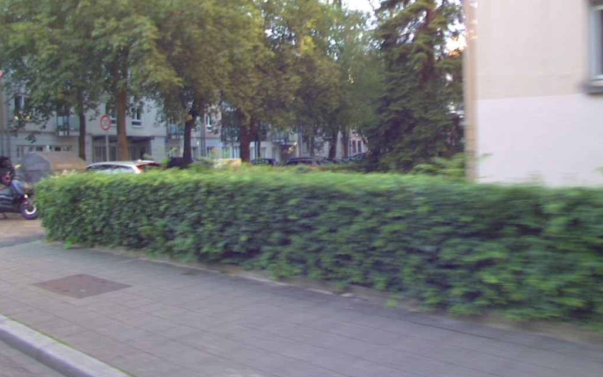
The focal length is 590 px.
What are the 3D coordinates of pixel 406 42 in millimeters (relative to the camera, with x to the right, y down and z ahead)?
(4701, -6350, 25886)

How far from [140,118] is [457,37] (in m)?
29.0

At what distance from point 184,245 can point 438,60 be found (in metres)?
19.3

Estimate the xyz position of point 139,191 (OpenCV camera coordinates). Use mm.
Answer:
(-2289, 30, 8295)

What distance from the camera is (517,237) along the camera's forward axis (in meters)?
4.82

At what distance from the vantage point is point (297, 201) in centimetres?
624

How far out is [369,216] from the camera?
5.54 meters

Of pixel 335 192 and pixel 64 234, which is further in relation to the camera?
pixel 64 234

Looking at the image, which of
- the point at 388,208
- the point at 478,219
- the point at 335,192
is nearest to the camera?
the point at 478,219

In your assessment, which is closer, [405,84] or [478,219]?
[478,219]

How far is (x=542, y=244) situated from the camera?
475 cm

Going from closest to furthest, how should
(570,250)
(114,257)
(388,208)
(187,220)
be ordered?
(570,250) → (388,208) → (187,220) → (114,257)

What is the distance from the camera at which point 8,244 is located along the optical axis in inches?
437

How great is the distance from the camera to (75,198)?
31.9 ft

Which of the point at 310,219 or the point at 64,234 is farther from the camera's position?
the point at 64,234

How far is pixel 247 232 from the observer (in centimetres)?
690

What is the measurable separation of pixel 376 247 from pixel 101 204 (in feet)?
17.4

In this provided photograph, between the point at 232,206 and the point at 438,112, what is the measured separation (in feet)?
61.4

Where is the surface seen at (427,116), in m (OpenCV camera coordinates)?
(5.23, -2.91, 24.15)

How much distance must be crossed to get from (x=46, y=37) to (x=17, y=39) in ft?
3.36

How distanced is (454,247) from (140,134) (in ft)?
142

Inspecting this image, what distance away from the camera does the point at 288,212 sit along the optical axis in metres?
6.32

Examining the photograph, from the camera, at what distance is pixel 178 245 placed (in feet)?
26.4
